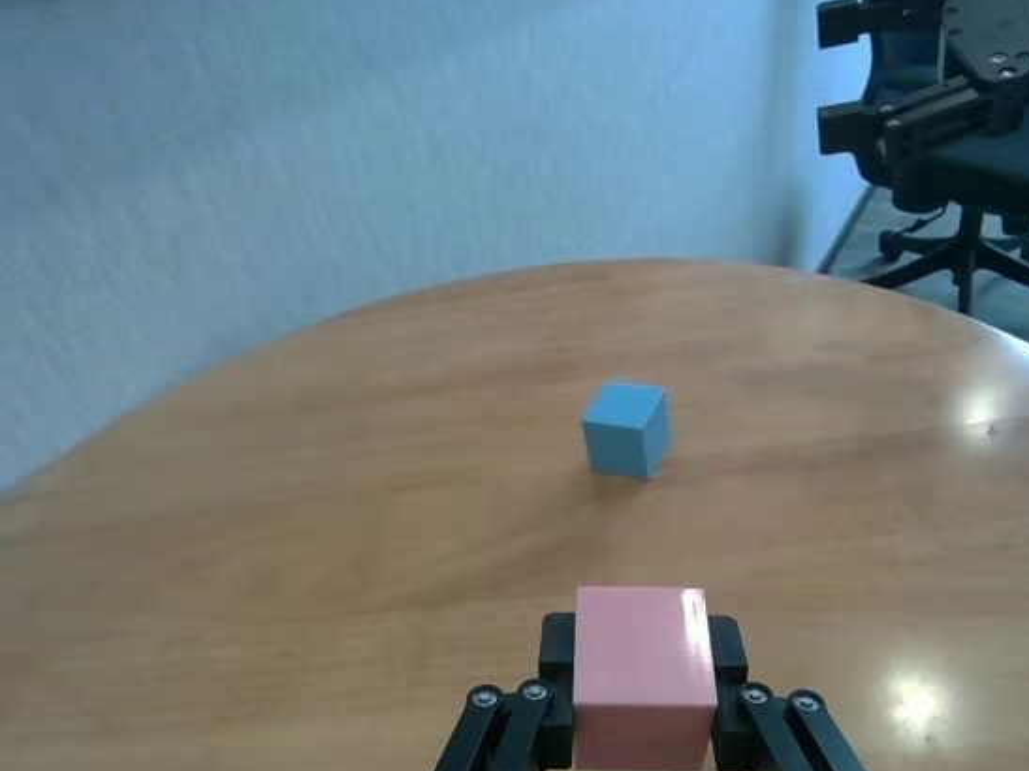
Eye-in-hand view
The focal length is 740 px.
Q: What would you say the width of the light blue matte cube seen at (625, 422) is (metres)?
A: Around 0.041 m
